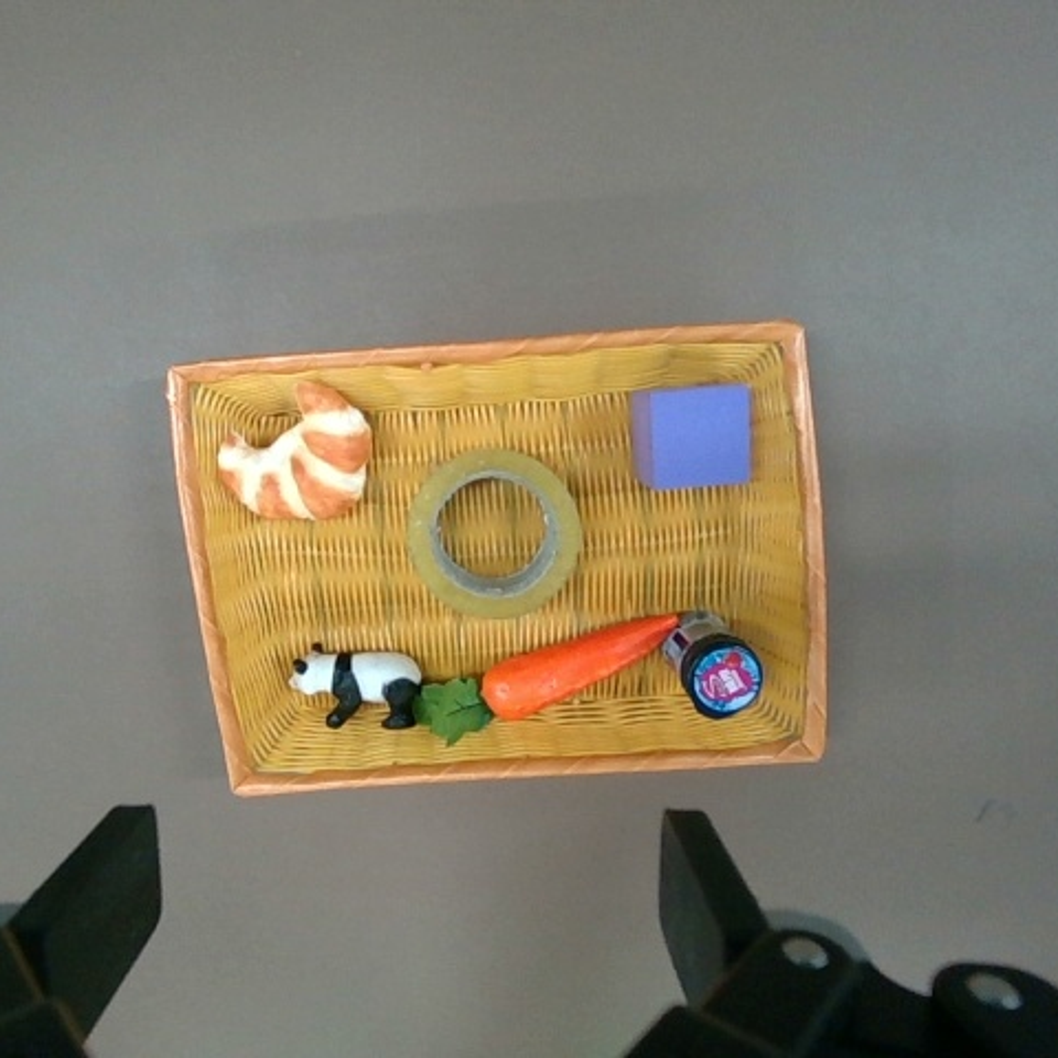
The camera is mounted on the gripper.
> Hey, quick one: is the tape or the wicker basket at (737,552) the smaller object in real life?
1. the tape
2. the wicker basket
1
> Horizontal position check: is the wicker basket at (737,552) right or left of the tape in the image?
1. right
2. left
1
